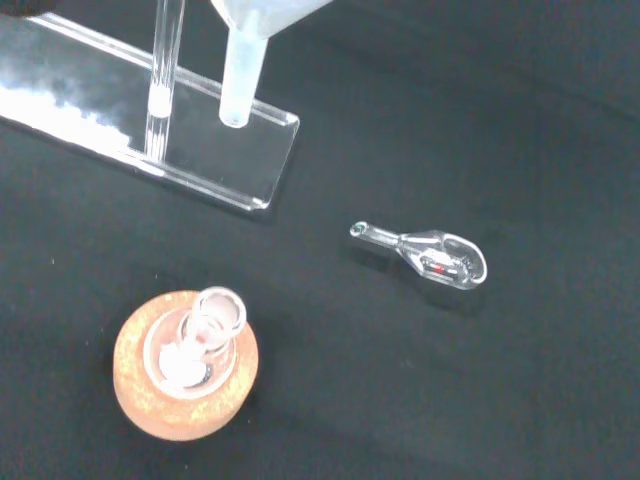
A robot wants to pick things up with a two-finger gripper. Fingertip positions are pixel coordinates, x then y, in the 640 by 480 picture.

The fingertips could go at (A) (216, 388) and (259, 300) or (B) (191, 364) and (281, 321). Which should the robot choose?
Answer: A

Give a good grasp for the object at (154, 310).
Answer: [[127, 282], [282, 351]]

